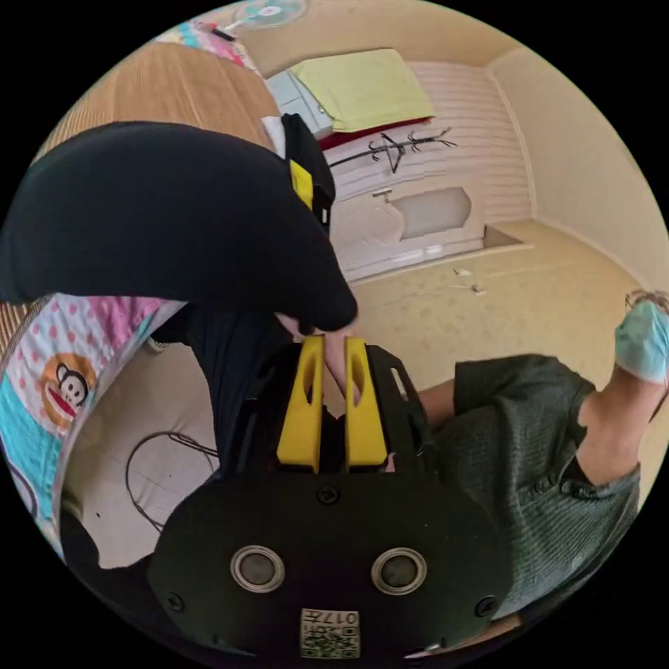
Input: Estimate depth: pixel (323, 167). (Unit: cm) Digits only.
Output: 75.3
